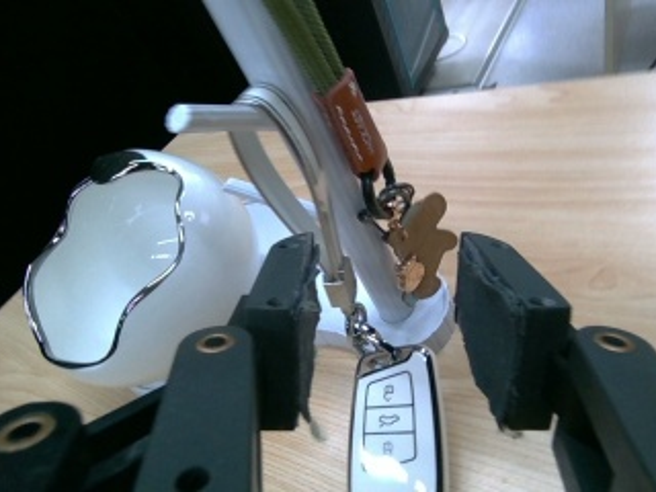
What's the depth of the point at (249, 42) in this frame? I need it in millimeters. Leave out the unit. 136
Work out how far the car key near (392, 423) is from the camera's viewpoint. I need it in millimeters. Leave out the unit. 178
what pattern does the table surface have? light wood grain
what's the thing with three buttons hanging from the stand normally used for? locking and unlocking a car
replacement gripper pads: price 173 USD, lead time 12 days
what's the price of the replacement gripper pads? 173 USD
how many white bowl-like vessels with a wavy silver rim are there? one
From this vantage point, how far off is the point at (339, 445)? I need it in millimeters. Leave out the unit. 210
The point at (335, 296) is how far from the camera? I need it in millimeters. Leave out the unit. 177
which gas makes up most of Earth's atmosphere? nitrogen
